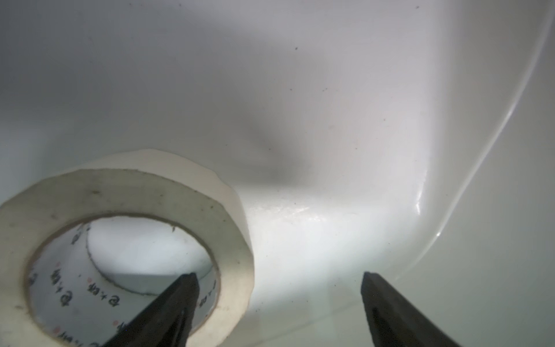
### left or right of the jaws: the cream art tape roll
Left.

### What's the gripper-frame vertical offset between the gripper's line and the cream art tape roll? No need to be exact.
A correction of 4 cm up.

